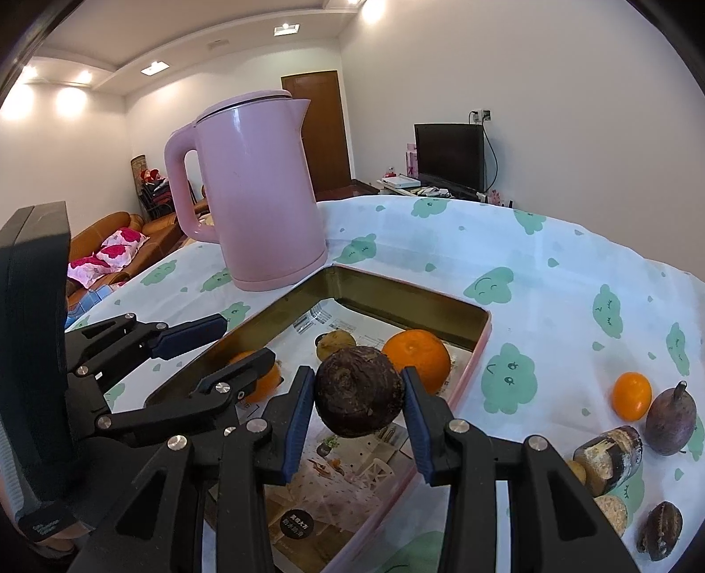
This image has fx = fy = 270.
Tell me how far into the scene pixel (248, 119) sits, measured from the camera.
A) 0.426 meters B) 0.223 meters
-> B
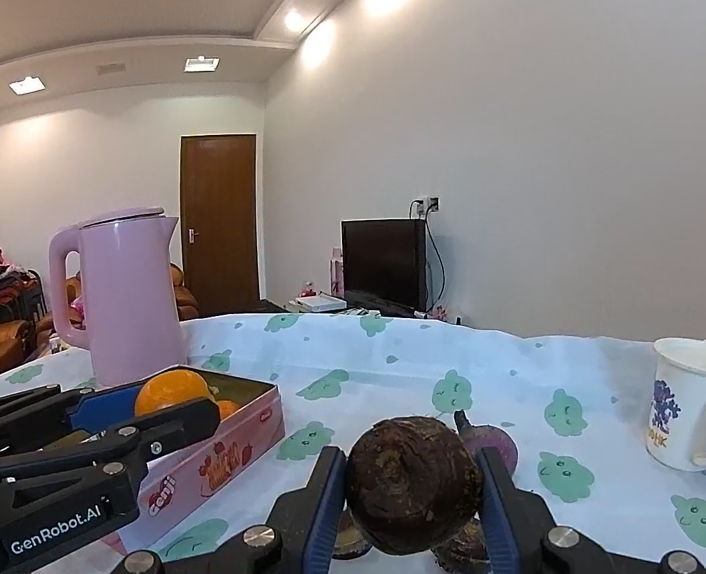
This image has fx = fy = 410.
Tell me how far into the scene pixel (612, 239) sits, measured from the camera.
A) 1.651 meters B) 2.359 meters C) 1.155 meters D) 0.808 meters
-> C
